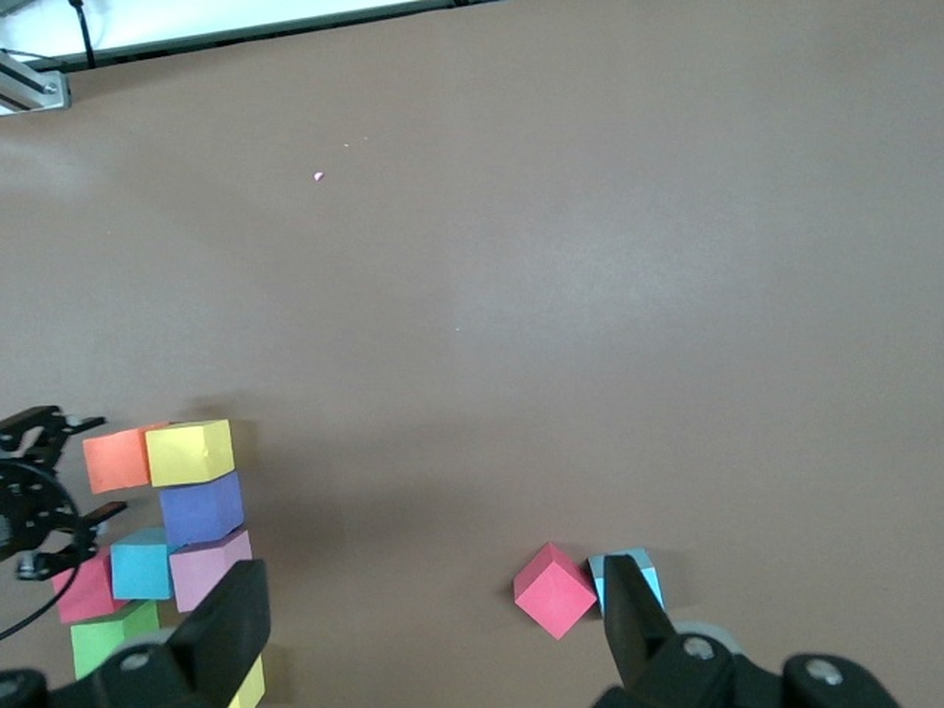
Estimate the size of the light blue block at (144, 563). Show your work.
Real size ≈ 7.5 cm
Edge pixels: (144, 528), (144, 599)
Size in pixels = 599 − 528 = 71 px
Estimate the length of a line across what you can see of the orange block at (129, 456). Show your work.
Real size ≈ 5.7 cm
Edge pixels: (124, 432), (136, 485)
Size in pixels = √((136 − 124)² + (485 − 432)²) = 54 px
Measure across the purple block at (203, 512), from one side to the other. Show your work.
Real size ≈ 6.0 cm
Edge pixels: (198, 484), (208, 540)
Size in pixels = √((208 − 198)² + (540 − 484)²) = 57 px
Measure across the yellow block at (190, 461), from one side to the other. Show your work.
Real size ≈ 6.1 cm
Edge pixels: (187, 424), (192, 483)
Size in pixels = √((192 − 187)² + (483 − 424)²) = 59 px
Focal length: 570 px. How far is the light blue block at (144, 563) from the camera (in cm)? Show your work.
Depth = focal length × real size ÷ size in pixels = 570 × 7.5 ÷ 71 = 60.2 cm
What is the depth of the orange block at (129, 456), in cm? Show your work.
Depth = focal length × real size ÷ size in pixels = 570 × 5.7 ÷ 54 = 60.2 cm
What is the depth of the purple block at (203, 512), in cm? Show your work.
Depth = focal length × real size ÷ size in pixels = 570 × 6.0 ÷ 57 = 60.0 cm
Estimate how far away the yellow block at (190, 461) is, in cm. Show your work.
Depth = focal length × real size ÷ size in pixels = 570 × 6.1 ÷ 59 = 58.9 cm
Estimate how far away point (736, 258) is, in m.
0.610
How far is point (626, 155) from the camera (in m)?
0.614
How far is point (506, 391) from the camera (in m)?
0.627
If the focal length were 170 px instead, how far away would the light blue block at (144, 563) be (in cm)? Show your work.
Depth = focal length × real size ÷ size in pixels = 170 × 7.5 ÷ 71 = 18.0 cm
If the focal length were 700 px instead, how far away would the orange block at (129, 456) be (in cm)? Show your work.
Depth = focal length × real size ÷ size in pixels = 700 × 5.7 ÷ 54 = 73.9 cm
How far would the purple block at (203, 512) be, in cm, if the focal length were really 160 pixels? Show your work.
Depth = focal length × real size ÷ size in pixels = 160 × 6.0 ÷ 57 = 16.8 cm
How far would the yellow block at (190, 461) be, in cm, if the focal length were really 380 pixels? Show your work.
Depth = focal length × real size ÷ size in pixels = 380 × 6.1 ÷ 59 = 39.3 cm
